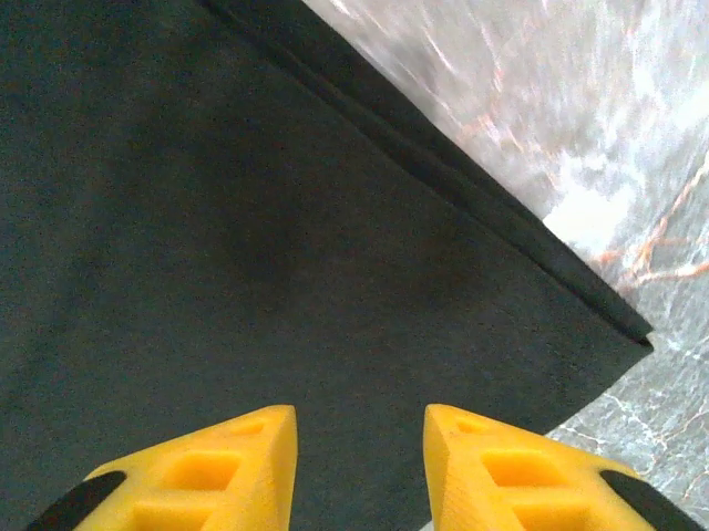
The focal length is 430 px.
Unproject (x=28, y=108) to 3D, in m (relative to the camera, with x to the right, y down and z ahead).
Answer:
(-0.081, -0.038, 0.106)

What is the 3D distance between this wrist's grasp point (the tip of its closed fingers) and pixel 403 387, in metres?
0.040

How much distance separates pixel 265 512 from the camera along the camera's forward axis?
0.216ft

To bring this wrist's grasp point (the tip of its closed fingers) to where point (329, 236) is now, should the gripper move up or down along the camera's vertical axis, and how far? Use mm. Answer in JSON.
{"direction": "up", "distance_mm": 42}

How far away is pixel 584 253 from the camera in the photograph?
0.377 feet

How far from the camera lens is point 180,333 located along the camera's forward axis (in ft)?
0.417

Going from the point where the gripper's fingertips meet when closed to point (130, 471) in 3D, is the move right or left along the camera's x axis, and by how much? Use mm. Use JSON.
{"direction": "left", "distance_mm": 34}

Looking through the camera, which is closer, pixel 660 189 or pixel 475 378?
pixel 660 189

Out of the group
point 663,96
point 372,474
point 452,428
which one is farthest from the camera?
point 372,474

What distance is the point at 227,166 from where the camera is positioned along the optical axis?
109mm

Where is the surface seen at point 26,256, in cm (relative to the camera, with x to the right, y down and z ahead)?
(-9.3, -0.2, 12.0)

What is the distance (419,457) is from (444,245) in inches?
2.88

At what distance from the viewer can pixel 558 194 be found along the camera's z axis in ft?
0.360

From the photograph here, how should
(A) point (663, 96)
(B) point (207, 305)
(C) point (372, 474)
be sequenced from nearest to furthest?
(A) point (663, 96), (B) point (207, 305), (C) point (372, 474)

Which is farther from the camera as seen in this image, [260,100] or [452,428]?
[260,100]

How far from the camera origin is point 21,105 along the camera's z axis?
10.5cm

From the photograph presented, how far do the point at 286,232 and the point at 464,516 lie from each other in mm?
77

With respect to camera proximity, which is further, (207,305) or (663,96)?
(207,305)

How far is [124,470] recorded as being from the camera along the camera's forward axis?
2.53 inches

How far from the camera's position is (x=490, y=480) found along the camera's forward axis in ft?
0.202

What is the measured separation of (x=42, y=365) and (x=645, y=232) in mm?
178

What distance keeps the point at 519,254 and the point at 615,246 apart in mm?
26

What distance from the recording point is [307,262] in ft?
0.386

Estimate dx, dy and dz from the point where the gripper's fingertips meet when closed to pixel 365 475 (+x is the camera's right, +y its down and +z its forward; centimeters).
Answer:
(0.2, 3.6, 5.1)

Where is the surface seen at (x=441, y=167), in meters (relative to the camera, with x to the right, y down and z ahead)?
(0.021, -0.024, 0.108)

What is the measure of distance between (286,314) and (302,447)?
0.049 meters

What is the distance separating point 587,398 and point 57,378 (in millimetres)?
164
